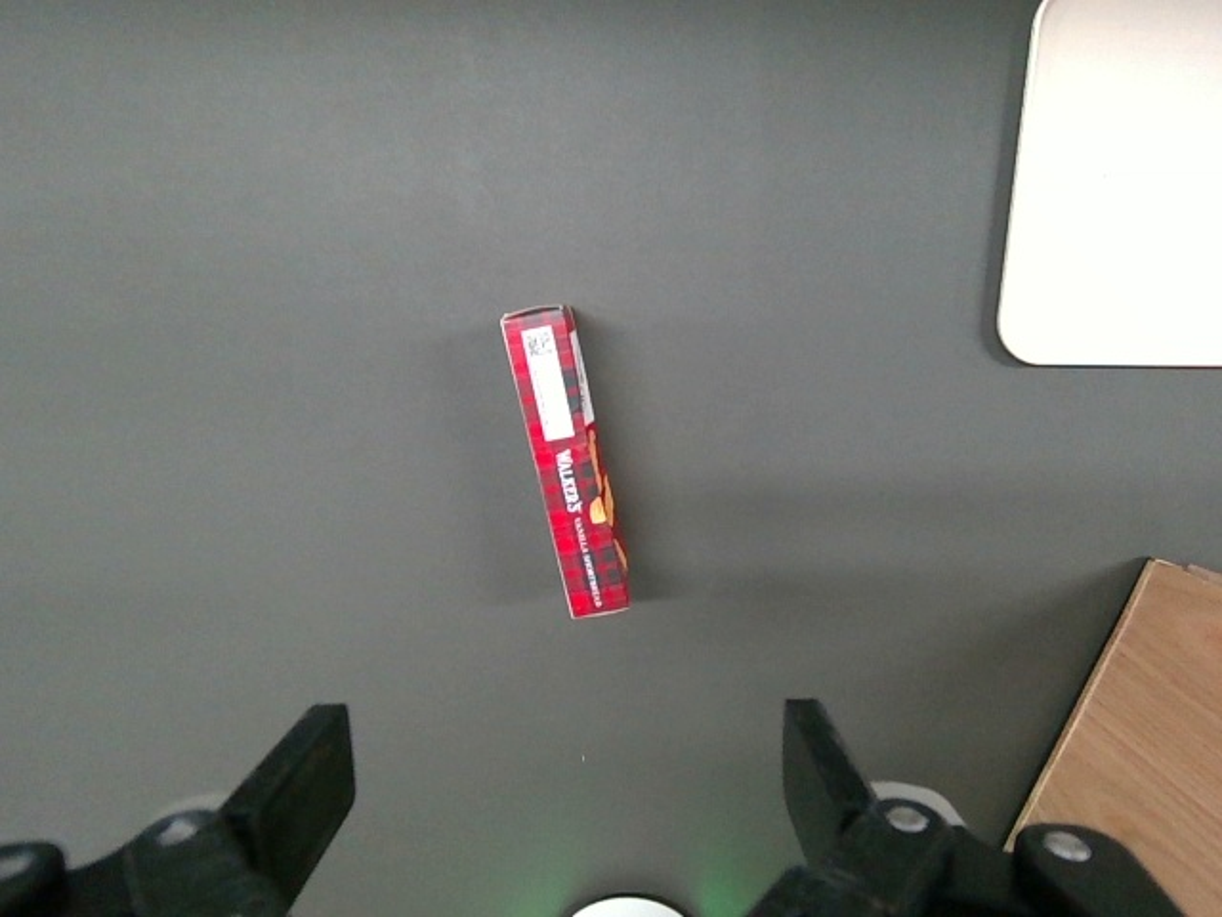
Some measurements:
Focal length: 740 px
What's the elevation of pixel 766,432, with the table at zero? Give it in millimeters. Its height is 0 mm.
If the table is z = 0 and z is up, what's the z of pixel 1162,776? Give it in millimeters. It's 118 mm up.
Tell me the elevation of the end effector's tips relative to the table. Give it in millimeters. The tips are 433 mm up.
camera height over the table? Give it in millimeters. The camera is at 578 mm.
